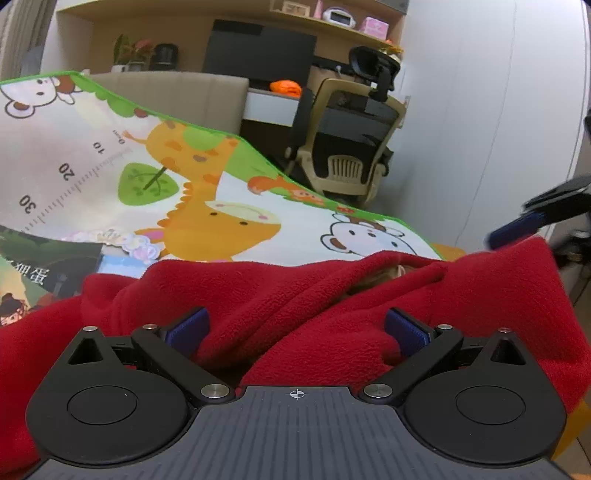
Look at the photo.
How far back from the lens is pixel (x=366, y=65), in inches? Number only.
37.2
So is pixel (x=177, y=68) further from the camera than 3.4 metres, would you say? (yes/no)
No.
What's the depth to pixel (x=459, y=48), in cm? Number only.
91.6
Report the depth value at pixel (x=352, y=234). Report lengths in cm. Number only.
52.7
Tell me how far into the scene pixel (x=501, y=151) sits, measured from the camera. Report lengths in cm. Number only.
77.3
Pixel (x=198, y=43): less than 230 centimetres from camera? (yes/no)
Yes.
